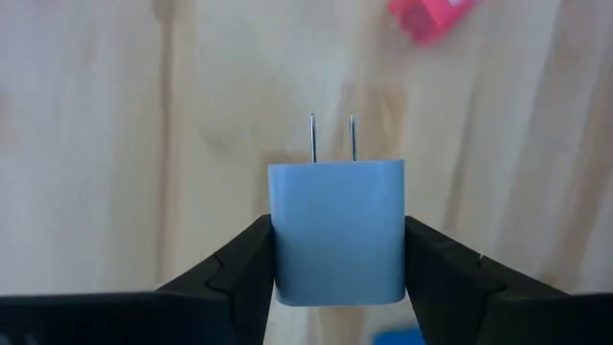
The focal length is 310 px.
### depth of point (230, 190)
20.1cm

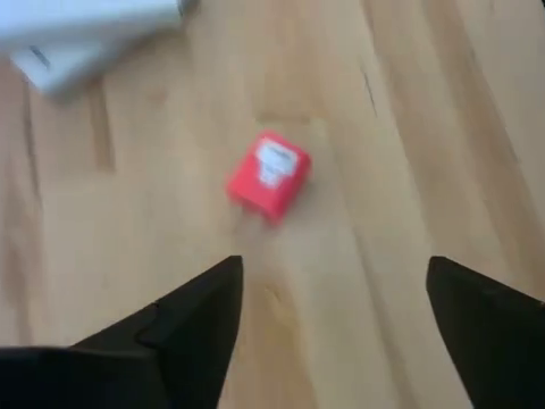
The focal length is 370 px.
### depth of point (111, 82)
24.8cm

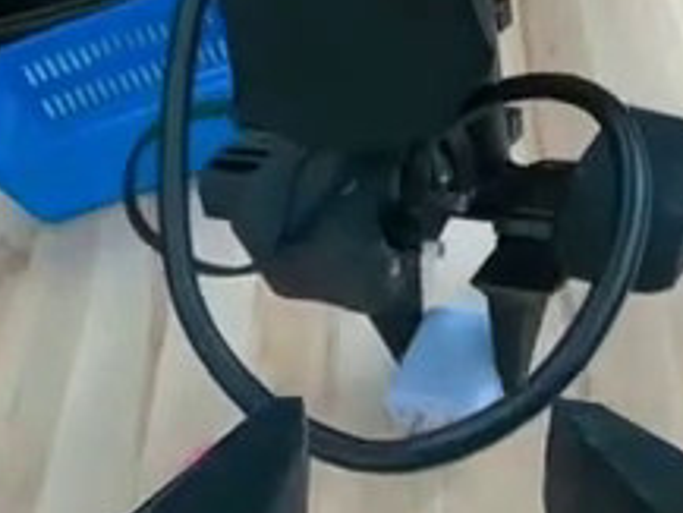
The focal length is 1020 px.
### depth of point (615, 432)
9.5cm

